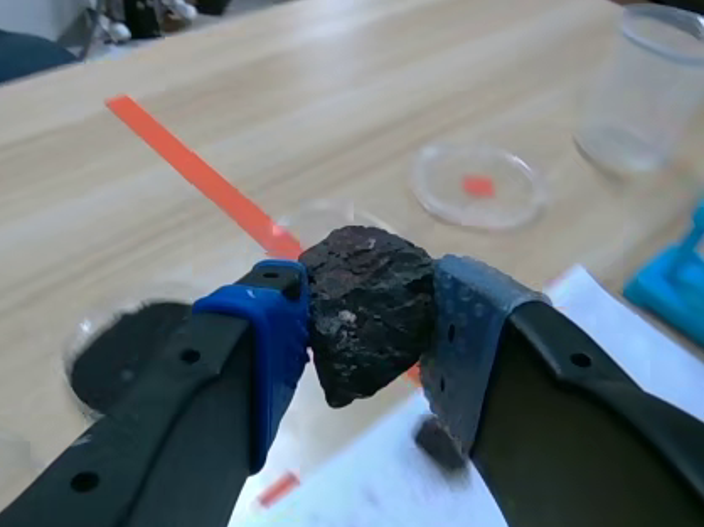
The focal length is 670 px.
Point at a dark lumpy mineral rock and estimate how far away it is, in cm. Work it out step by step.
Location: (373, 280)
Edge pixels: (362, 228), (382, 388)
Span in pixels = √((382 - 362)² + (388 - 228)²) = 161 px
True span ≈ 3.4 cm
Distance = focal length · true span / span in pixels = 670 · 3.4 / 161 = 14.1 cm
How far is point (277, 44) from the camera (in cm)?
57.6
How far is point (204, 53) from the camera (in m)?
0.55
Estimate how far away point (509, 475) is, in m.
0.11
